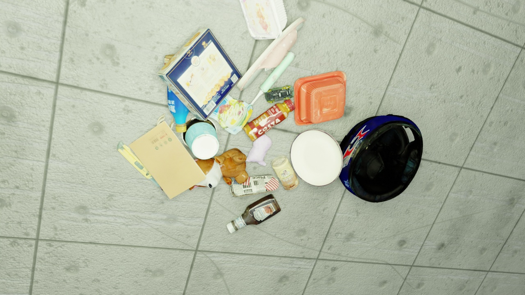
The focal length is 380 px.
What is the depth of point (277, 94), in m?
1.16
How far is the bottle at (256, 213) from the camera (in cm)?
132.3
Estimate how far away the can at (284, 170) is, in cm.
128.3
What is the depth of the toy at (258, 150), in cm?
123.2
